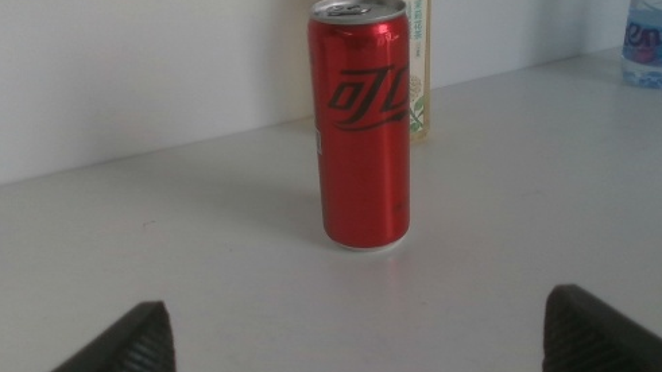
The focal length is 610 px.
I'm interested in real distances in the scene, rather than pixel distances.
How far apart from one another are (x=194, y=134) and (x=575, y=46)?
0.41 meters

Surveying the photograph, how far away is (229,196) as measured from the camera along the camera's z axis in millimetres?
474

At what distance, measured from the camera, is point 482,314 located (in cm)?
33.6

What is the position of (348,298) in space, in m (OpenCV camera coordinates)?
(0.010, 0.066, 0.358)

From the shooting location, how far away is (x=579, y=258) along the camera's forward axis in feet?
1.22

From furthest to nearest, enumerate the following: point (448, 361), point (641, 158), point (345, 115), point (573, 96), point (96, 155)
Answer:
point (573, 96) > point (96, 155) > point (641, 158) > point (345, 115) > point (448, 361)

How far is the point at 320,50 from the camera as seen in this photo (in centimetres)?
33.0

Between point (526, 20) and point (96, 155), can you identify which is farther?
point (526, 20)

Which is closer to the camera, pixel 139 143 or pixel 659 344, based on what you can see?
pixel 659 344

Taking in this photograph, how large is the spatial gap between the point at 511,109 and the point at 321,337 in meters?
0.34

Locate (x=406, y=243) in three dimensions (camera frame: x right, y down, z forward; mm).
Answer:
(50, 38, 403)

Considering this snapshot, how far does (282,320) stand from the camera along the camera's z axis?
34.5 centimetres

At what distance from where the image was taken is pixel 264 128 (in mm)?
579

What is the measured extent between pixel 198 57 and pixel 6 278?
0.23 m

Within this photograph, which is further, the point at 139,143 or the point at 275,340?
the point at 139,143

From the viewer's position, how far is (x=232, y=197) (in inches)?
18.56

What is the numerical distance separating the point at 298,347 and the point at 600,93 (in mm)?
429

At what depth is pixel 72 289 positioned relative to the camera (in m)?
0.39

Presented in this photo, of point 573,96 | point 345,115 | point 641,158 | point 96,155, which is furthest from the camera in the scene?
point 573,96

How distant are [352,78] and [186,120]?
25.8cm

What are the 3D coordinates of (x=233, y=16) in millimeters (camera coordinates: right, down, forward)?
(-82, -142, 515)

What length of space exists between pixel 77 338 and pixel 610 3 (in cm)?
60.2

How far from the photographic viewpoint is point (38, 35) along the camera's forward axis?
1.546 feet
